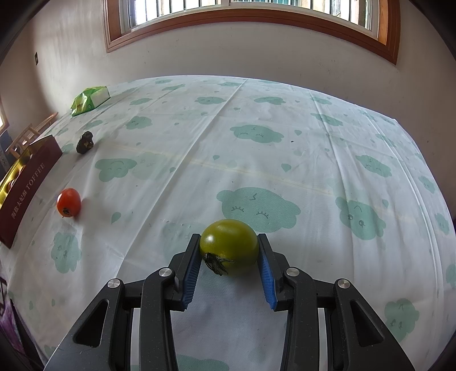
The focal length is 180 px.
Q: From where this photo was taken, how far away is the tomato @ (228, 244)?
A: 9.8 cm.
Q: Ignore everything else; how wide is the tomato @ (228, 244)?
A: 3.6 cm.
